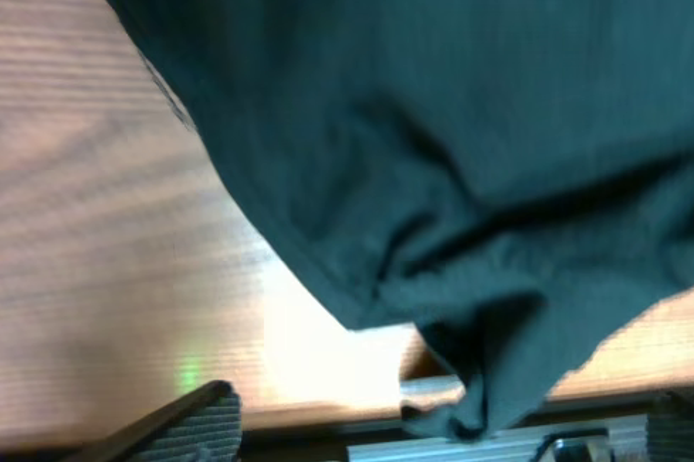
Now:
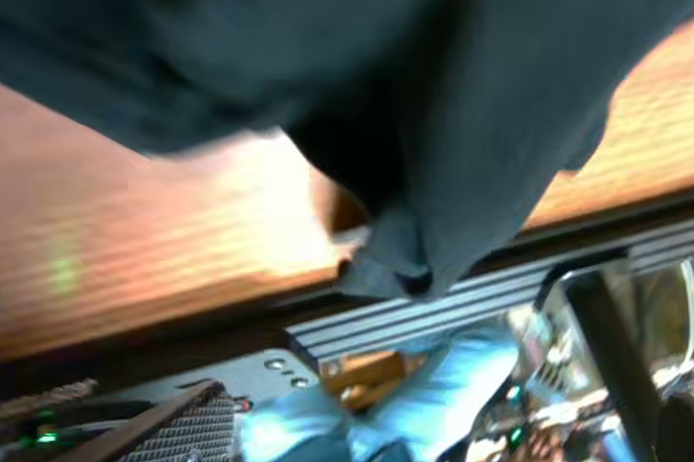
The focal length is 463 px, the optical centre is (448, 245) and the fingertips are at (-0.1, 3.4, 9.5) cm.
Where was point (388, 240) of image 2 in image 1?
[463, 398]
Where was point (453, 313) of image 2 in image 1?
[470, 458]
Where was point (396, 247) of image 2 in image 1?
[467, 403]
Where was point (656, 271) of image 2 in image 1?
[628, 449]
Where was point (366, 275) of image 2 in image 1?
[433, 417]
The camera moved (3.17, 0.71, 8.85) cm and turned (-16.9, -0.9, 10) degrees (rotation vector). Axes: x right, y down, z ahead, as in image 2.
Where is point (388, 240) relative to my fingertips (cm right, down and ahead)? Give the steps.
Match in image 1: (463, 398)
Lens distortion: small
With the camera's turn undone = (463, 398) rotated by (16.9, 0.9, -10) degrees = (483, 252)
Parallax in x = 483 − 388 = 95 px
Pixels from centre = 483 − 448 = 35 px
Depth = (focal length × move right − pixels from centre × move ahead) ÷ parallax = (463 × 3.17 − 35 × 8.85) ÷ 95 = (1467.71 − 309.75) ÷ 95 = 1157.96 ÷ 95 = 12.2 cm
Right of the camera = (x − centre x) × depth ÷ focal length = (388 − 448) × 12.2 ÷ 463 = -1.6 cm
Down from the camera = (y − centre y) × depth ÷ focal length = (240 − 245) × 12.2 ÷ 463 = -0.1 cm
Offset = (right, down, depth) − fingertips = (-1.6, -0.1, 12.2) − (-0.1, 3.4, 9.5) = (-1.5, -3.5, 2.7) cm
Between the fingers? no
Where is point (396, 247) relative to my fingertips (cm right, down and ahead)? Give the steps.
Match in image 1: (467, 403)
Lens distortion: small
With the camera's turn undone = (467, 403) rotated by (16.9, 0.9, -10) degrees = (487, 256)
Parallax in x = 487 − 396 = 91 px
Pixels from centre = 487 − 448 = 39 px
Depth = (focal length × move right − pixels from centre × move ahead) ÷ parallax = (463 × 3.17 − 39 × 8.85) ÷ 91 = (1467.71 − 345.15) ÷ 91 = 1122.56 ÷ 91 = 12.3 cm
Right of the camera = (x − centre x) × depth ÷ focal length = (396 − 448) × 12.3 ÷ 463 = -1.4 cm
Down from the camera = (y − centre y) × depth ÷ focal length = (247 − 245) × 12.3 ÷ 463 = 0.1 cm
Offset = (right, down, depth) − fingertips = (-1.4, 0.1, 12.3) − (-0.1, 3.4, 9.5) = (-1.3, -3.3, 2.8) cm
Between the fingers? no
